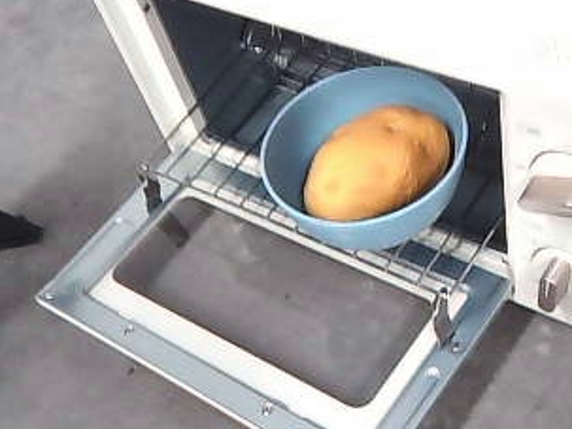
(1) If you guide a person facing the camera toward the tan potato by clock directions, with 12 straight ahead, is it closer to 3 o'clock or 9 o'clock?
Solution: 9 o'clock.
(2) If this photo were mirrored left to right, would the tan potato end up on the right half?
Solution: No.
